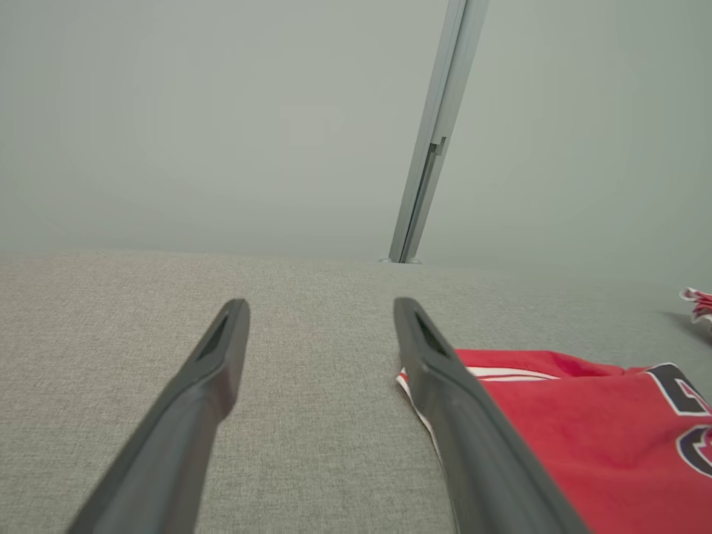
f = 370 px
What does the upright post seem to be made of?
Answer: Metal, probably aluminum
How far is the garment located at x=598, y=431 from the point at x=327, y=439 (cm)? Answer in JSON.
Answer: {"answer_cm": 16.3}
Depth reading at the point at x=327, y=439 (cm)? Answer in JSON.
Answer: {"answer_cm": 23.0}
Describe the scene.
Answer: Two grey gripper fingers reach over a flat, grey, fabric-like surface. A red garment with white stripes and black-and-white markings lies at the lower right, and part of another red and white cloth item shows at the right edge. Behind them are a plain pale wall and a slanted metal post.
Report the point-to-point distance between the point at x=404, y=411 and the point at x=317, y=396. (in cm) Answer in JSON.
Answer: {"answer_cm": 6.1}
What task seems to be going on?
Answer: Handling or folding clothes
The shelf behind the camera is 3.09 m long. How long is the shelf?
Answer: 3.09 m
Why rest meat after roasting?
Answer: Resting lets the juices settle back into the meat, so less runs out when it is cut.
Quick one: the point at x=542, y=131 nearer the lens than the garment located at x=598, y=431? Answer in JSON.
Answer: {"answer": false}
